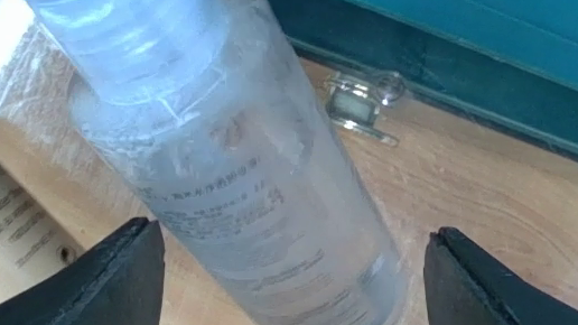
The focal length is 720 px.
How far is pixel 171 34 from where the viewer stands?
0.125 meters

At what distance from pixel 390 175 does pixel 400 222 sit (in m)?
0.020

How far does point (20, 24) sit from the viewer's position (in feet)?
0.904

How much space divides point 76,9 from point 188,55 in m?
0.021

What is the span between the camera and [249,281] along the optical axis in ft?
0.519

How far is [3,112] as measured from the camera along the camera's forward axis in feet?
0.908

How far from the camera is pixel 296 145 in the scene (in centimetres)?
14.8

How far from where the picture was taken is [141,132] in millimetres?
135

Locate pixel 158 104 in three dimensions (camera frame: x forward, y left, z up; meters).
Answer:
(0.132, 0.024, 0.011)

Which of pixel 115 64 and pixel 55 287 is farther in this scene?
pixel 115 64

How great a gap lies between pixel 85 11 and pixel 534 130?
5.72 inches

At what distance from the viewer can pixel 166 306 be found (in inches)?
11.42

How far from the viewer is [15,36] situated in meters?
0.276

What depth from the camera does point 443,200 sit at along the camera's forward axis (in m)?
0.302

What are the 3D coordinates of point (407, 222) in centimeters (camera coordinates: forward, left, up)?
(30.1, -4.9, -2.5)

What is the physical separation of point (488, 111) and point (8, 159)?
0.180m

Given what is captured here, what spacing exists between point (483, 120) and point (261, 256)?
0.321 ft

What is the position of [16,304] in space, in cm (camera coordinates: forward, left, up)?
(9.9, 3.7, -1.9)

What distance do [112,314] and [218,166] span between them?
0.138 ft
